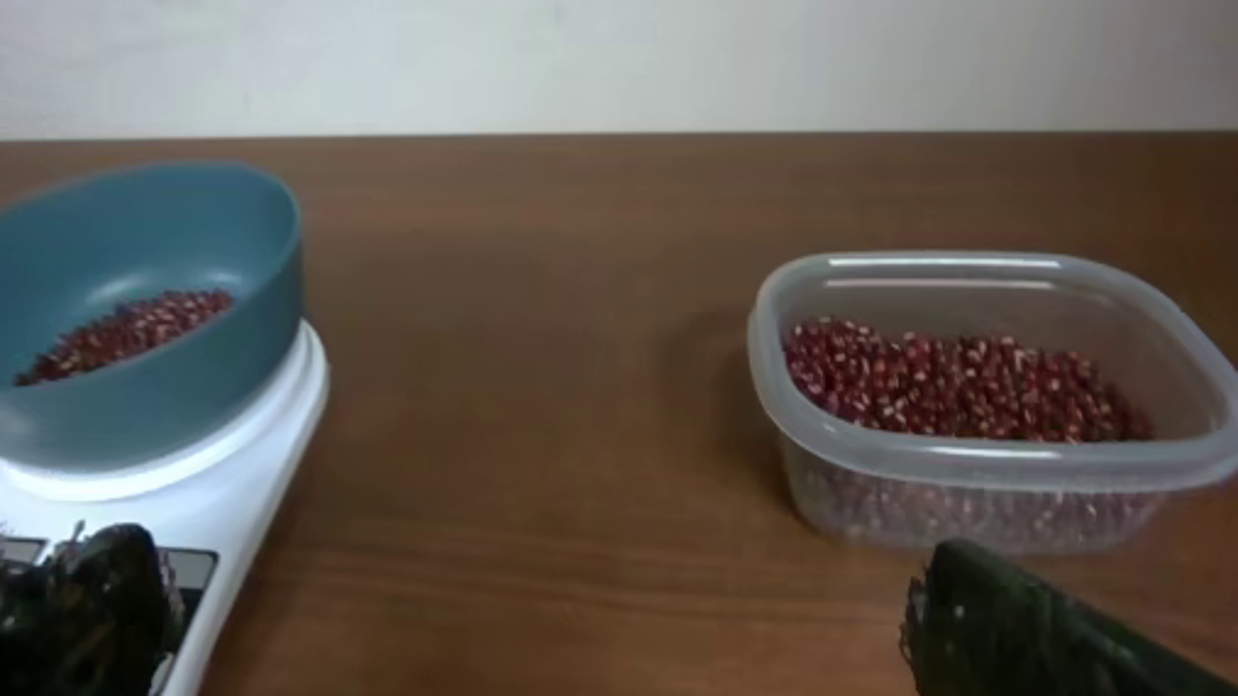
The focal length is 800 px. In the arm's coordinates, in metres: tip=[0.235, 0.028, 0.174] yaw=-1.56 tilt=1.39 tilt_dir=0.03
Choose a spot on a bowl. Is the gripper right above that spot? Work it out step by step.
Bowl: pixel (133, 233)
Going straight down, the gripper lands: below the picture
Gap right in the picture: about -0.222 m
Gap up in the picture: about 0.281 m
Picture right, in the arm's axes = (cos(yaw), sin(yaw)) = (cos(-1.56), sin(-1.56)) = (0.011, -1.000)
Picture up, in the arm's axes = (-sin(yaw), cos(yaw)) = (1.000, 0.011)
Move = gap right * picture right + gap up * picture up = -0.222 * (0.011, -1.000) + 0.281 * (1.000, 0.011) = (0.279, 0.225) m
Goal = tip + move = (0.235, 0.028) + (0.279, 0.225) = (0.514, 0.253) m
Length of the move = sqrt(0.279^2 + 0.225^2) = 0.358 m
Lined up (within 0.02 m)? 0.358 >= 0.02, so no
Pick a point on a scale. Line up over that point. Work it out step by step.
Scale: pixel (203, 494)
Going straight down, the gripper lands: below the picture
Gap right in the picture: about -0.155 m
Gap up in the picture: about 0.157 m
Picture right, in the arm's axes = (cos(yaw), sin(yaw)) = (cos(-1.56), sin(-1.56)) = (0.011, -1.000)
Picture up, in the arm's axes = (-sin(yaw), cos(yaw)) = (1.000, 0.011)
Move = gap right * picture right + gap up * picture up = -0.155 * (0.011, -1.000) + 0.157 * (1.000, 0.011) = (0.155, 0.157) m
Goal = tip + move = (0.235, 0.028) + (0.155, 0.157) = (0.390, 0.185) m
Length of the move = sqrt(0.155^2 + 0.157^2) = 0.221 m
Already lined up (within 0.02 m)? 0.221 >= 0.02, so no
